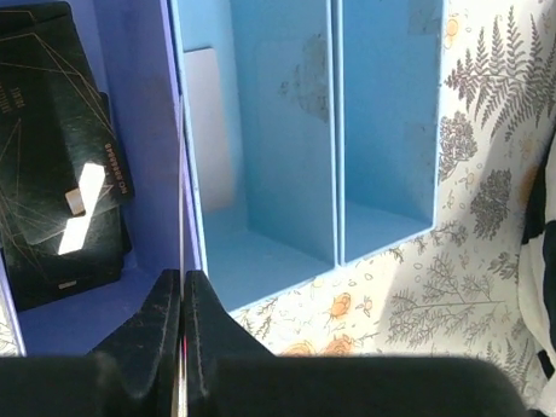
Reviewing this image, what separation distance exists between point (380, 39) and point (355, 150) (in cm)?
6.4

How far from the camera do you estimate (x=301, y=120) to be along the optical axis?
25.3cm

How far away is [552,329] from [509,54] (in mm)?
216

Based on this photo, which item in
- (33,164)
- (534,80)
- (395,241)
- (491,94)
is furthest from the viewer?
(534,80)

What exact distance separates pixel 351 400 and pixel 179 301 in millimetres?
86

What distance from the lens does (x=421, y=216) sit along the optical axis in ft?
0.974

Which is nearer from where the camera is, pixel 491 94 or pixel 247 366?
pixel 247 366

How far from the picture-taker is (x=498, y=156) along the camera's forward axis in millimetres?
459

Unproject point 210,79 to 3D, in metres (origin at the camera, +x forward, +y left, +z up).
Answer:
(0.264, 0.035, 0.066)

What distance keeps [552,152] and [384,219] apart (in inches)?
10.28

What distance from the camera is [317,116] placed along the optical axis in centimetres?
24.6

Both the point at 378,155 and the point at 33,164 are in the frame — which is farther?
the point at 378,155

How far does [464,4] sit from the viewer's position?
1.263 feet

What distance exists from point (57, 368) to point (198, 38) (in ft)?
0.803

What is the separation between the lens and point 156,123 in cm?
19.0

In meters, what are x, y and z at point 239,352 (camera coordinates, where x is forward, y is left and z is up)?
(0.086, 0.007, -0.024)

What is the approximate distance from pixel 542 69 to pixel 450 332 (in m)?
0.234

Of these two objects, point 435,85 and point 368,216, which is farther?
point 368,216

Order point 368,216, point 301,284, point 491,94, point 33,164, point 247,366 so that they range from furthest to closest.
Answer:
point 491,94 → point 368,216 → point 301,284 → point 33,164 → point 247,366

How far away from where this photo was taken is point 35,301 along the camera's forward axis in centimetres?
22.2

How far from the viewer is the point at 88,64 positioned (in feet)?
0.694

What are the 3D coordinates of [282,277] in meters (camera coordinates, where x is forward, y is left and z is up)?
(0.243, -0.001, -0.032)

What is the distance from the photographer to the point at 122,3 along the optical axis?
0.626 feet
